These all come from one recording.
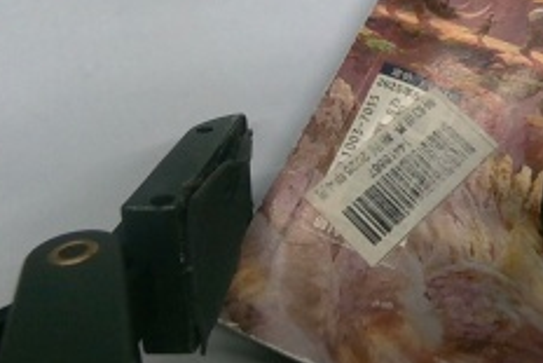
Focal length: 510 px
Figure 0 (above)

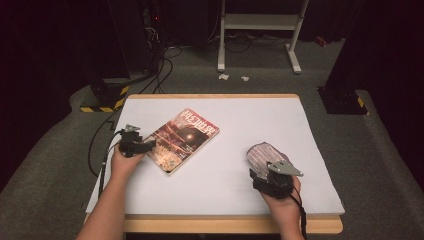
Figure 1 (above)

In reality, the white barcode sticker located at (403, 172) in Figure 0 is 19mm wide.
